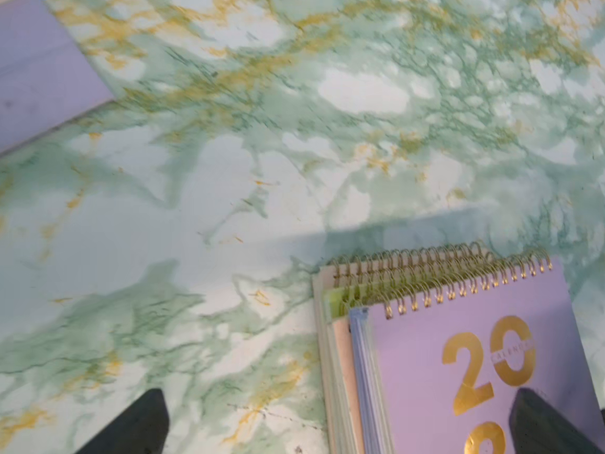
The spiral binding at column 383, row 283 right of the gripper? Yes.
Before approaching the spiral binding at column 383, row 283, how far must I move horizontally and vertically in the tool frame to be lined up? Right 3 centimeters and down 6 centimeters.
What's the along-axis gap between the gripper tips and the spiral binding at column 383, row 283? Approximately 13 centimeters.
